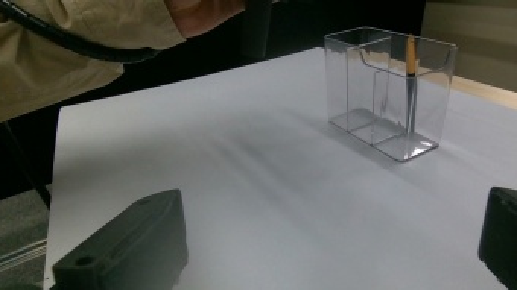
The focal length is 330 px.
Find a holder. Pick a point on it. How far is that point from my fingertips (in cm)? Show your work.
Where the fingertips would meet: pixel (329, 200), depth ≈ 11.2 cm
Holder: pixel (390, 91), depth ≈ 29.7 cm
Forward = object depth - fingertip depth = 29.7 - 11.2 = 18.5 cm
Right of the fingertips ≈ 6.9 cm
Down from the fingertips ≈ -8.7 cm
Distance = sqrt(forward^2 + right^2 + down^2) = sqrt(18.5^2 + 6.9^2 + (-8.7)^2) = 21.6 cm
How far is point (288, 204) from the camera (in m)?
0.287
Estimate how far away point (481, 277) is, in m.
0.209
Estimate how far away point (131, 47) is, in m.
0.307
